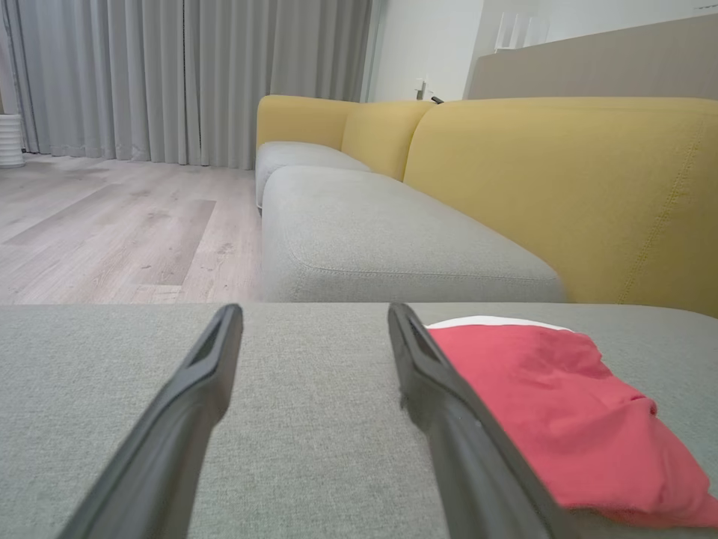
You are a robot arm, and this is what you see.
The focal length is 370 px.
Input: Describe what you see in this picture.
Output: A two-fingered gripper is over a grey sofa cushion with a piece of red cloth on the right, and behind it are more grey seats with yellow backrests, a wood-look floor and curtains.
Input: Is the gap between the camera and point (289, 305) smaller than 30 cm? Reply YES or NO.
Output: NO.
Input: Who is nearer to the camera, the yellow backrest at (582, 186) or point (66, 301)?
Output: The yellow backrest at (582, 186).
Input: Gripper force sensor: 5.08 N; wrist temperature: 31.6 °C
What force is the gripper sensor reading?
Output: 5.08 N
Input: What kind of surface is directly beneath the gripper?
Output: It is a grey fabric-covered cushion.
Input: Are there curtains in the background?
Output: Yes, there are.
